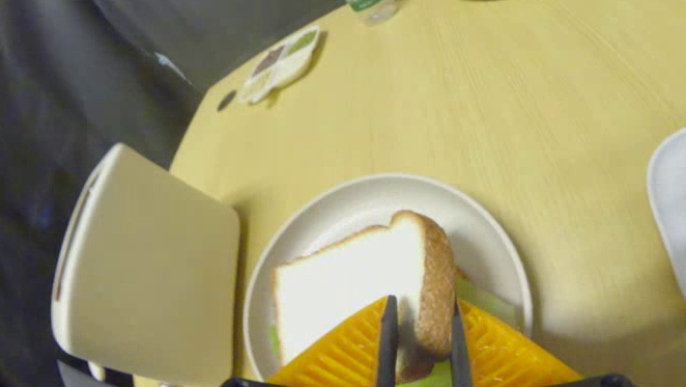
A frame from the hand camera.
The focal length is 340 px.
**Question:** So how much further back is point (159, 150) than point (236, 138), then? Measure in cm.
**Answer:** 32.2 cm

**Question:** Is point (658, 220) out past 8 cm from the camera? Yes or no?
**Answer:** yes

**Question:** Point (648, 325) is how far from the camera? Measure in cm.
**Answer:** 11.2 cm

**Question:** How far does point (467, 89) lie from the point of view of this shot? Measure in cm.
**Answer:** 29.1 cm

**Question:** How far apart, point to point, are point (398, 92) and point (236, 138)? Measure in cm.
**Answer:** 28.3 cm

